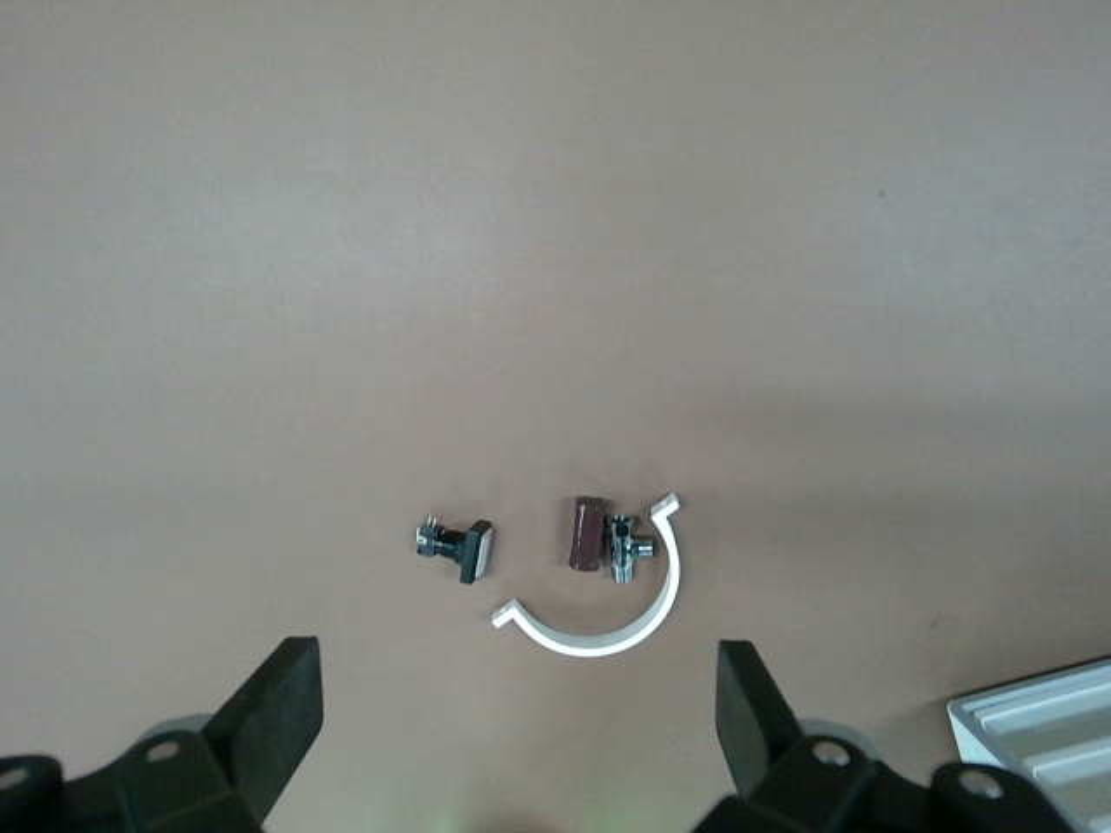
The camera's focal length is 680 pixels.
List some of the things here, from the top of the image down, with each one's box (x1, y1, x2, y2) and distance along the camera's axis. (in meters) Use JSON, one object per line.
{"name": "white curved plastic part", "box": [491, 493, 680, 658], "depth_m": 0.604}
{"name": "dark brown cylinder", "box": [569, 496, 606, 571], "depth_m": 0.582}
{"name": "metal valve fitting", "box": [608, 515, 654, 583], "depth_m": 0.592}
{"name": "white plastic tray", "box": [948, 658, 1111, 833], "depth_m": 0.590}

